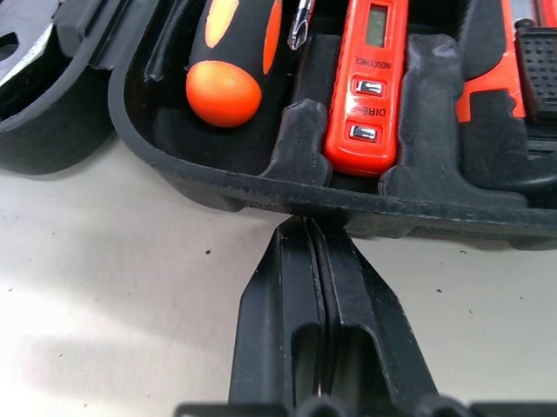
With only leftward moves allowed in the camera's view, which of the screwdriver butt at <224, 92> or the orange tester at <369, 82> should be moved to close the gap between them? the orange tester
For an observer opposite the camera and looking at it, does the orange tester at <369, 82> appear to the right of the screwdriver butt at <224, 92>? no
